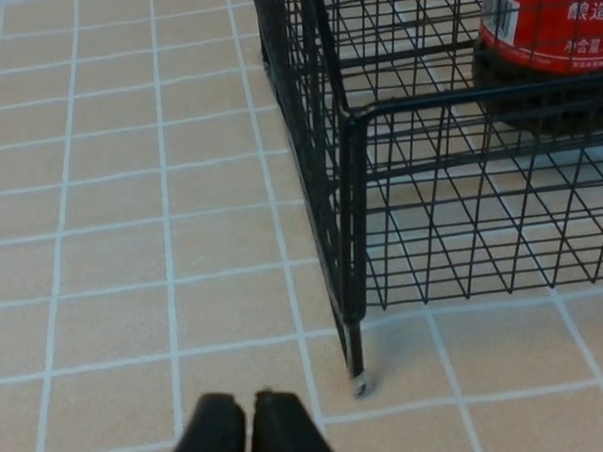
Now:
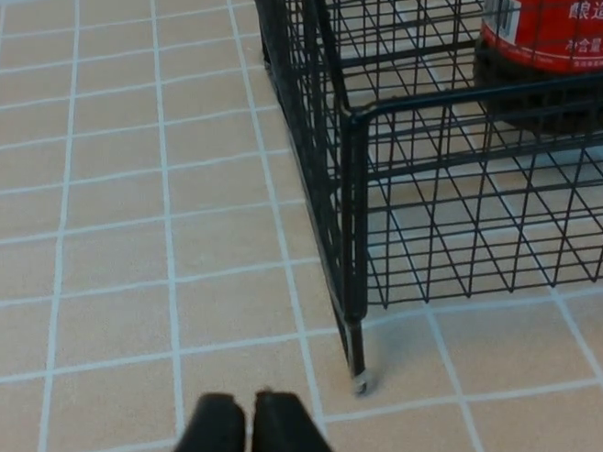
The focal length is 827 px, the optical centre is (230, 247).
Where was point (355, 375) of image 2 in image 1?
[354, 376]
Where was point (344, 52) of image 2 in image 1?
[343, 53]
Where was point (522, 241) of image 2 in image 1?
[521, 242]
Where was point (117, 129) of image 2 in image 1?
[115, 130]
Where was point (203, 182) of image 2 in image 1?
[202, 183]
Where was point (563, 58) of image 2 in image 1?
[561, 58]
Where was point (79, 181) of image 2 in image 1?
[77, 182]
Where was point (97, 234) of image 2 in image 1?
[96, 235]
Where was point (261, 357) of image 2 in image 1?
[259, 358]
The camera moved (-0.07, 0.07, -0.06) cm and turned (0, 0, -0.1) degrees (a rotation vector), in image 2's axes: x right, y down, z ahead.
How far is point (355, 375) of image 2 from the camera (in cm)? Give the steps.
Same point in image 1: (354, 376)
Lens distortion: small
Corrected for the turn = (354, 376) rotated by (0, 0, 0.1) degrees = (354, 376)
Disparity in x = 354 - 355 = -1 px, too small to triangulate
Depth ~ 29.0 cm
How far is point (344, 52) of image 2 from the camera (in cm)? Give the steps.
Same point in image 1: (343, 53)
Lens distortion: small
Corrected for the turn = (343, 53) rotated by (0, 0, 0.1) degrees = (343, 53)
Disparity in x = 343 - 344 = -1 px, too small to triangulate
Depth ~ 46.4 cm
